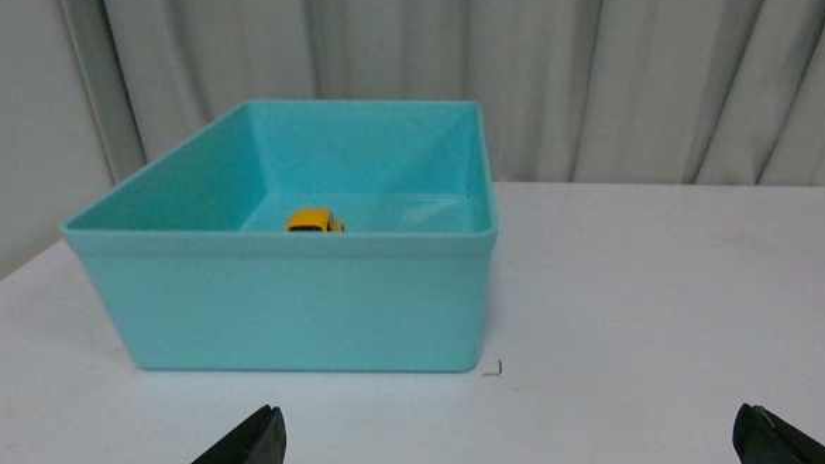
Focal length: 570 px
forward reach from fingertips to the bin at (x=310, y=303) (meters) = 0.213
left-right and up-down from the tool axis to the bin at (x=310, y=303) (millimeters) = left 93, then down 107
